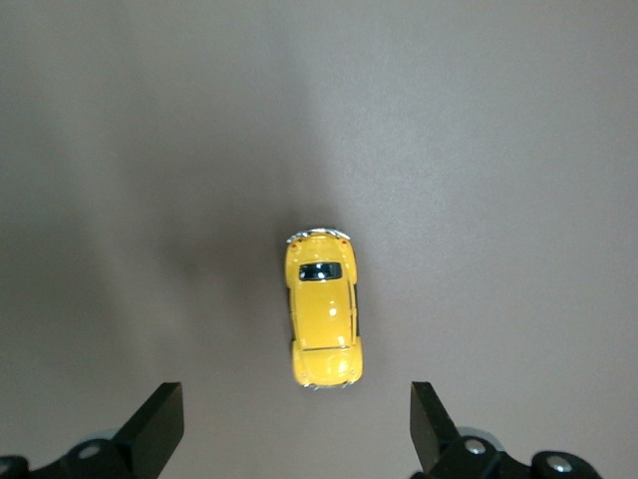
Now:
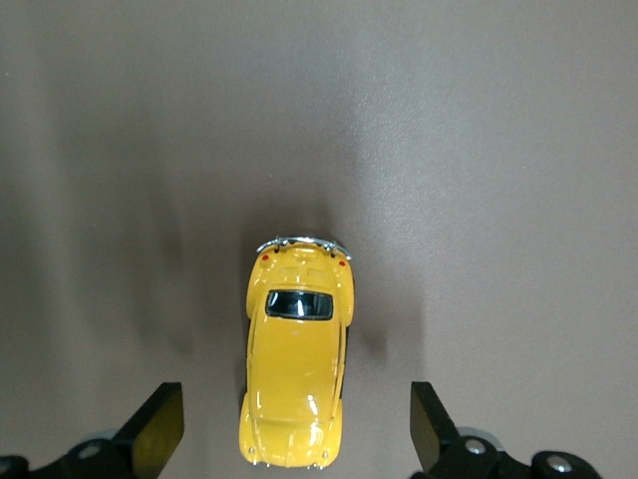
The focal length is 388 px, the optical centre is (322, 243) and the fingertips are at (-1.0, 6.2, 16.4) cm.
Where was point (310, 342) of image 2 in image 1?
[330, 295]
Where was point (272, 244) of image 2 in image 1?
[297, 237]
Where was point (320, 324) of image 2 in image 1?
[334, 282]
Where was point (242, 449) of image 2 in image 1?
[297, 377]
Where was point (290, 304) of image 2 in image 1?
[314, 273]
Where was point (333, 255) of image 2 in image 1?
[338, 238]
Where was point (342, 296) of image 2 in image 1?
[347, 263]
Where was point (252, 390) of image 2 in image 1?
[299, 336]
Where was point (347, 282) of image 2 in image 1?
[349, 254]
